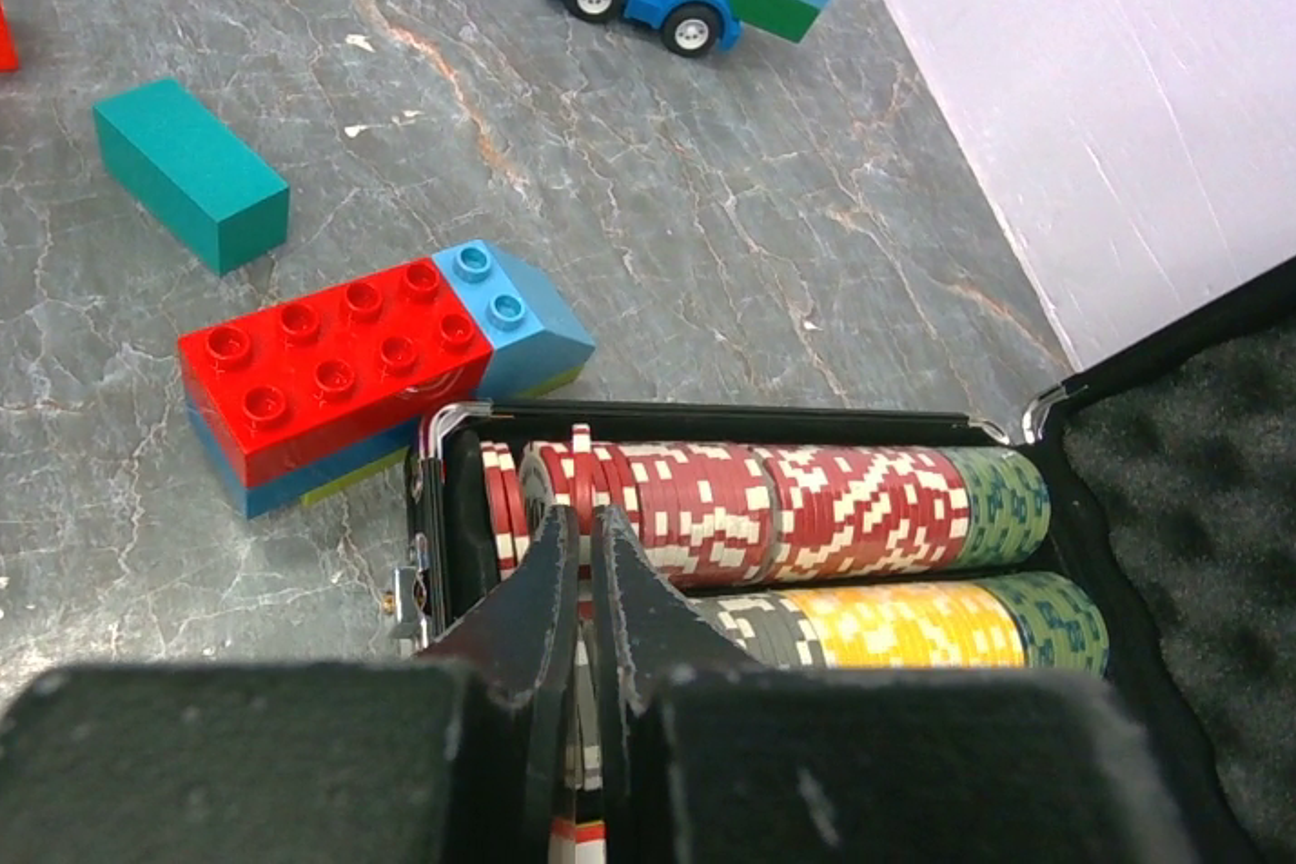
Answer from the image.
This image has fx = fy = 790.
need width of the teal brick located at (178,160)
Give it in millimeters. Return JSON.
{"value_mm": 33}
How far is the teal brick located at (178,160) from me, looking through this camera? Give it in millimeters. Return JSON.
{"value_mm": 215}
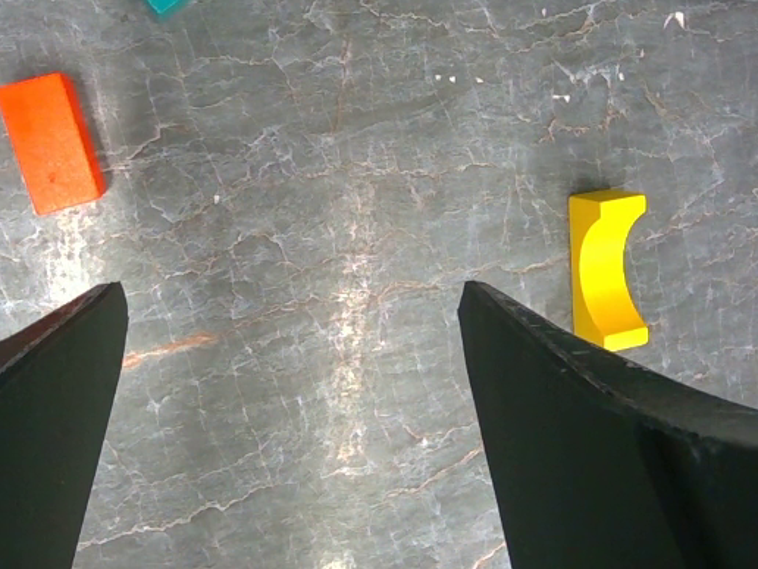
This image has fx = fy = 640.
need width of the orange block located at (46,125)
Give it in millimeters. Return JSON.
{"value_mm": 28}
How far is the yellow block located at (604,210) from me, looking through this camera? Give it in millimeters. Return JSON.
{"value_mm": 298}
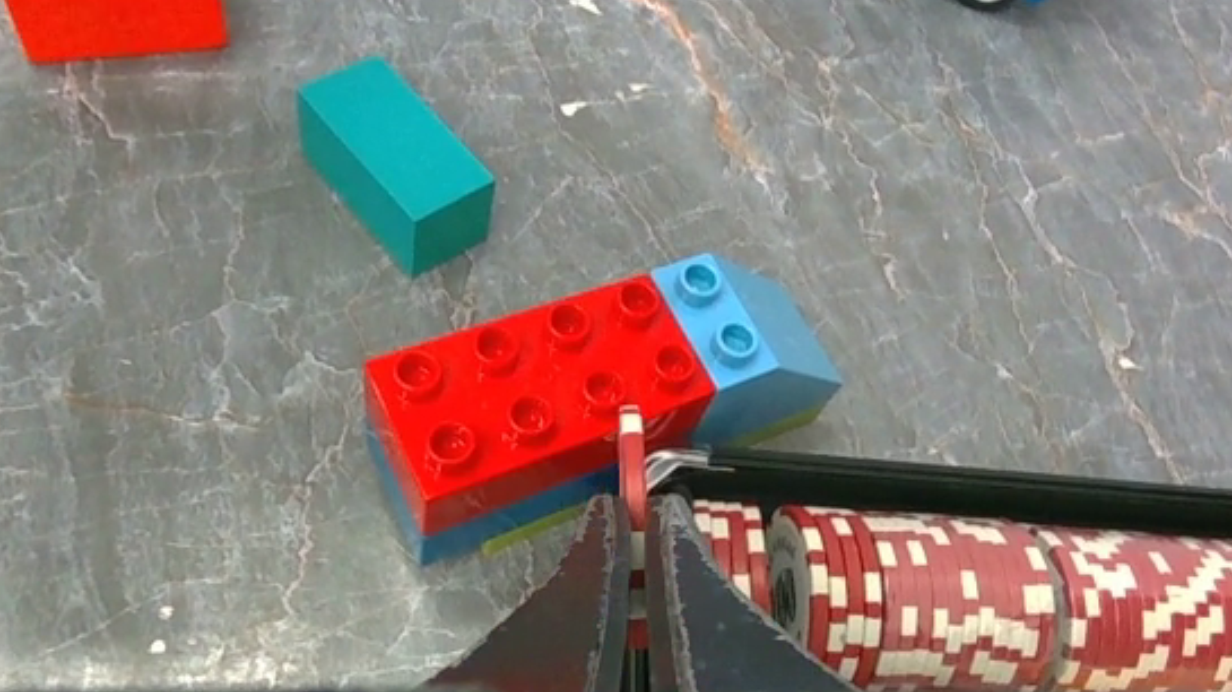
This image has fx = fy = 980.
How far is the teal brick located at (405,175) from me, looking through this camera? Give it in millimeters. Return JSON.
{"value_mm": 238}
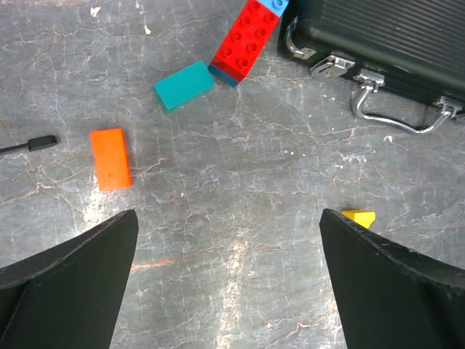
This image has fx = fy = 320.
How far is the yellow block located at (367,216) from me, looking through this camera? Give it in millimeters. Return JSON.
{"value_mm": 333}
